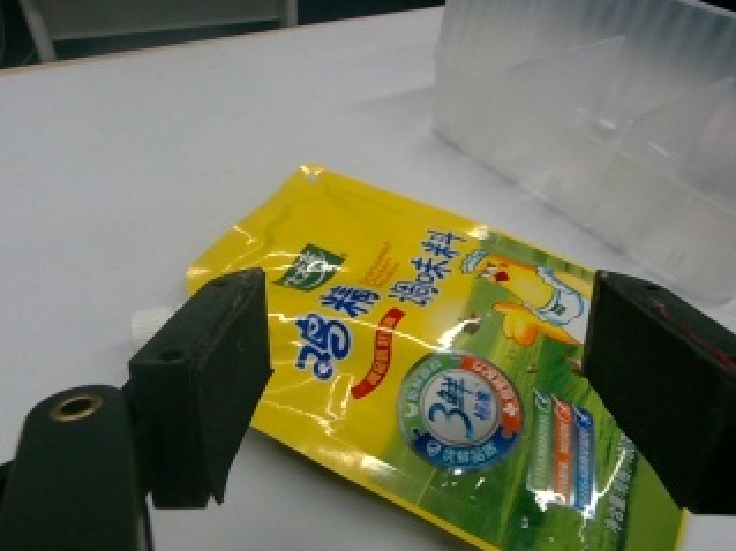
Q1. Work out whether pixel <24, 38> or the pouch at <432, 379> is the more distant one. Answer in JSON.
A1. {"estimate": "pixel <24, 38>"}

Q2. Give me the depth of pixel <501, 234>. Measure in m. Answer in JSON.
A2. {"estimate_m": 0.246}

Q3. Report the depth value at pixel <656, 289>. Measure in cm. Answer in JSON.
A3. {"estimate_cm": 9.3}

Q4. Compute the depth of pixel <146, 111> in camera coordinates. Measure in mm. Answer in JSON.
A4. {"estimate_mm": 330}

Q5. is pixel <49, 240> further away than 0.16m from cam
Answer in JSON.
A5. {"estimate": true}

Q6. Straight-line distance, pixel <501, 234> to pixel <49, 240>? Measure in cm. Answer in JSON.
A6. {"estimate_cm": 21.7}

